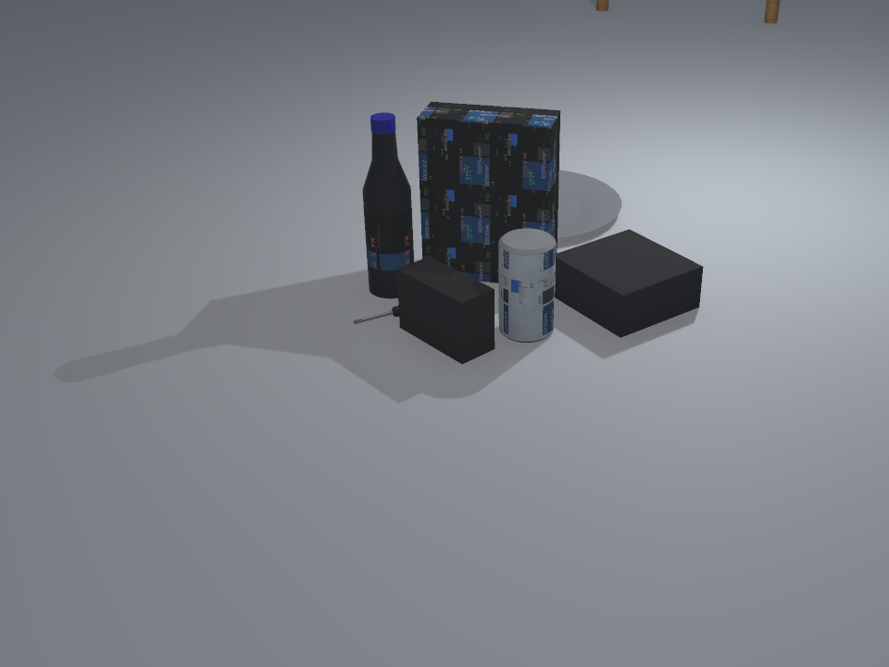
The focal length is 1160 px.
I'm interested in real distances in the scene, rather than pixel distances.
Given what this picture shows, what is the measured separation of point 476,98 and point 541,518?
1224mm

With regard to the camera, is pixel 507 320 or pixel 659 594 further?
pixel 507 320

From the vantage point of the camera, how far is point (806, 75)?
2.219 m

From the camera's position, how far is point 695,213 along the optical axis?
5.515 feet

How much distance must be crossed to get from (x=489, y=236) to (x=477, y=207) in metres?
0.042

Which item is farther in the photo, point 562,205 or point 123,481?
point 562,205

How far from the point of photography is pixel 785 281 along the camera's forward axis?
1.492 meters

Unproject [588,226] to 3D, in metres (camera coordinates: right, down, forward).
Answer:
(0.201, -0.150, 1.622)

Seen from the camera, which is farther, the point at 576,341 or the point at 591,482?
the point at 576,341

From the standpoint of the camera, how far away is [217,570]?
3.413 feet

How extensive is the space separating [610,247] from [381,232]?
0.948 ft

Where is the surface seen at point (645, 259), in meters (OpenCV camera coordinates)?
(0.248, -0.091, 1.427)

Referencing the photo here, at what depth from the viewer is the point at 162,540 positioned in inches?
42.44

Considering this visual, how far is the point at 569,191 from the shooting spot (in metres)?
1.748

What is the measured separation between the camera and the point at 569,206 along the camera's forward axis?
170.6cm

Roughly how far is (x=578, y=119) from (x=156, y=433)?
3.553 ft

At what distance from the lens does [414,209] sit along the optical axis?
5.641ft
